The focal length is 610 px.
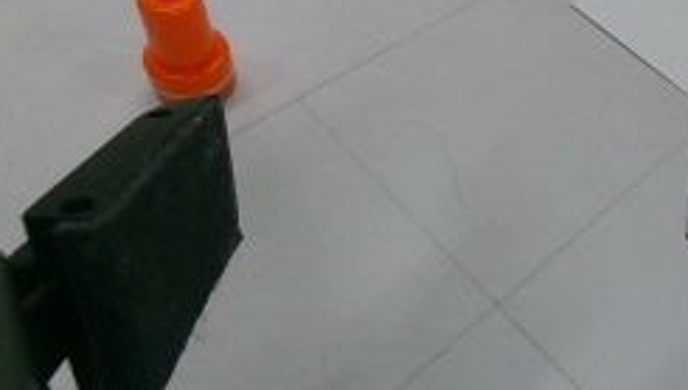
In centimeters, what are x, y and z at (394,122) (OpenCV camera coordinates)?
(1.7, -2.3, 19.4)

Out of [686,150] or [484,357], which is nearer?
[484,357]

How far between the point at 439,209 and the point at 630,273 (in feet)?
0.187

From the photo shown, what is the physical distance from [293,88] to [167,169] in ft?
0.395

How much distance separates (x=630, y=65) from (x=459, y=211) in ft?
0.297

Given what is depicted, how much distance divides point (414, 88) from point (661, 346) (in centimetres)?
10.8

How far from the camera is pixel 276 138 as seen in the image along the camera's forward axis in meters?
0.191

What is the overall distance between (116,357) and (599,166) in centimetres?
15.2

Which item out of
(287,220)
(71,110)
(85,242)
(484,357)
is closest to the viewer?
(85,242)

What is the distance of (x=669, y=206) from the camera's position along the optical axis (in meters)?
0.174

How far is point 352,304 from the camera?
160mm

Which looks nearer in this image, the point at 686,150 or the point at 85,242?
the point at 85,242

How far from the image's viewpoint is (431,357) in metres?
0.152

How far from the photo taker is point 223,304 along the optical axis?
16.1cm

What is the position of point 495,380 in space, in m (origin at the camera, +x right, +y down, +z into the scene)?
(0.038, 0.046, 0.148)

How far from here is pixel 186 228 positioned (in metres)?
0.090

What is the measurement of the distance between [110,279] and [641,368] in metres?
0.131

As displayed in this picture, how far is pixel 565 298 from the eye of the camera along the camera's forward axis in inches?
6.26

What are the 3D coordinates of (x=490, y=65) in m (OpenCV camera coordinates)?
(0.051, -0.045, 0.206)

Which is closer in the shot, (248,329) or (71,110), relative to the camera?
(248,329)

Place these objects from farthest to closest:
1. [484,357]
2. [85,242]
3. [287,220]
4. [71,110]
[71,110] > [287,220] > [484,357] > [85,242]

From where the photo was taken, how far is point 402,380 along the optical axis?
149mm

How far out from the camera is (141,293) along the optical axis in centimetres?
7.9
